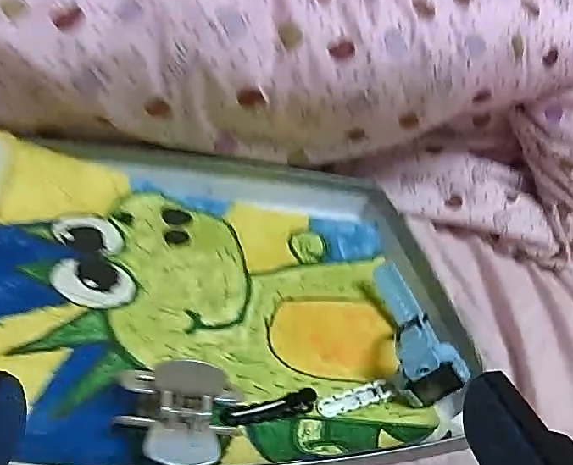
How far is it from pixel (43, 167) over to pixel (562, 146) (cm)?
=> 46.4 centimetres
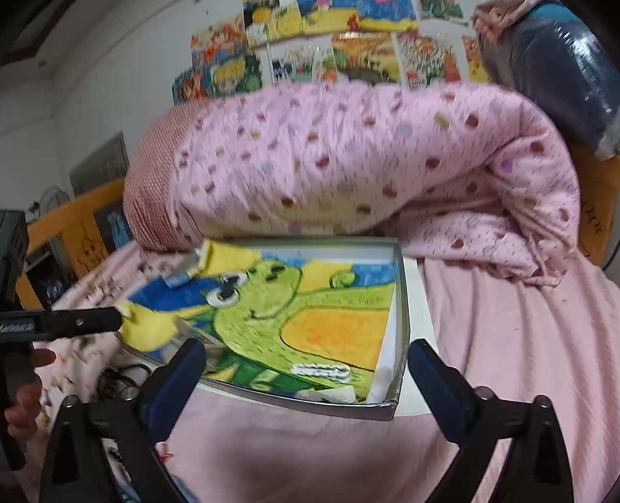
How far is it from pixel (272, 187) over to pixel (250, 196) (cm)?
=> 3.9 centimetres
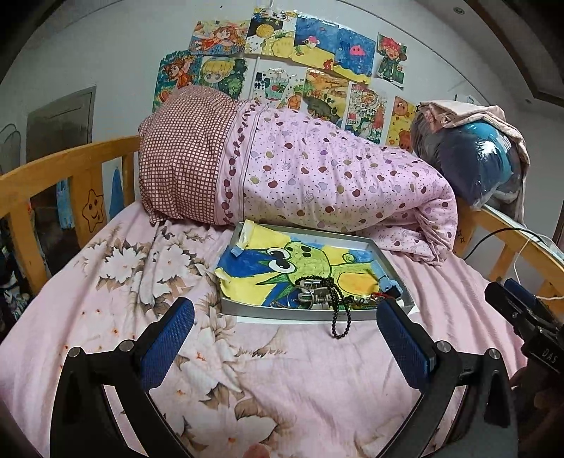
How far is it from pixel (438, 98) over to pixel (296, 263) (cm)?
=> 165.4 centimetres
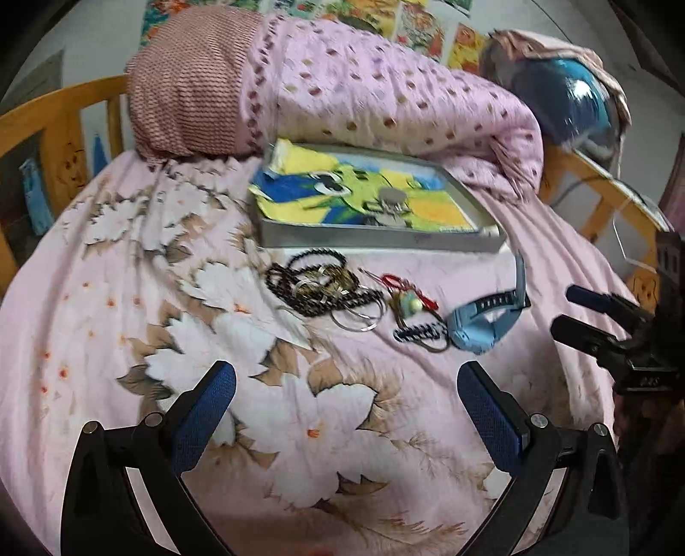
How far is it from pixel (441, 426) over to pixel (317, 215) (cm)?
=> 27.0 centimetres
